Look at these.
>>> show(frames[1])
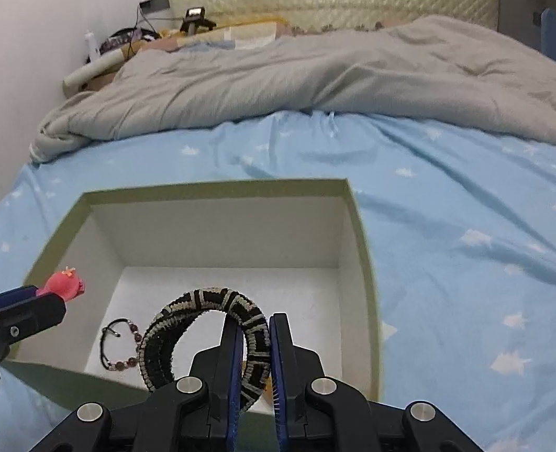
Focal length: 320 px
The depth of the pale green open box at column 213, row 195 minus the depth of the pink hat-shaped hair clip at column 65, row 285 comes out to 10 centimetres.
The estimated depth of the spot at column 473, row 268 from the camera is 29 centimetres.
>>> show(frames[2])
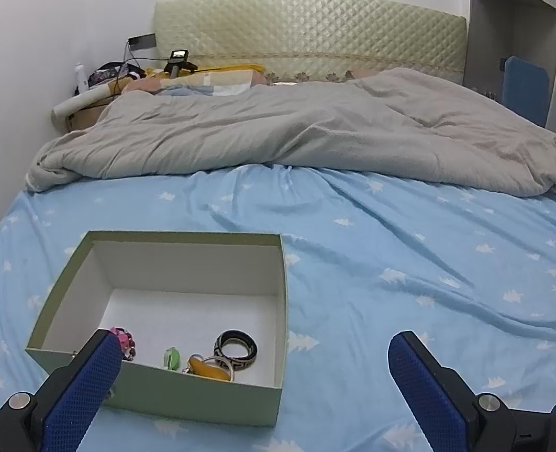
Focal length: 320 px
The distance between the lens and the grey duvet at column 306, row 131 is 68 centimetres.
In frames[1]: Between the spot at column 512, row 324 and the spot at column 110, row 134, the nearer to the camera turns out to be the spot at column 512, row 324.
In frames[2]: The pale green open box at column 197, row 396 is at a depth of 23 centimetres.
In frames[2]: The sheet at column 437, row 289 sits 41 centimetres from the camera.
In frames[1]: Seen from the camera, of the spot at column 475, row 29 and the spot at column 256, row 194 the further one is the spot at column 475, row 29.
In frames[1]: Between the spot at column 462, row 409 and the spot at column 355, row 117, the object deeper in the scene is the spot at column 355, row 117.
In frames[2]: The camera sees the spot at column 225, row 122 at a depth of 74 centimetres.
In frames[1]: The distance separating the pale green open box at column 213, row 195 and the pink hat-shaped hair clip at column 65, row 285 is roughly 14 centimetres.
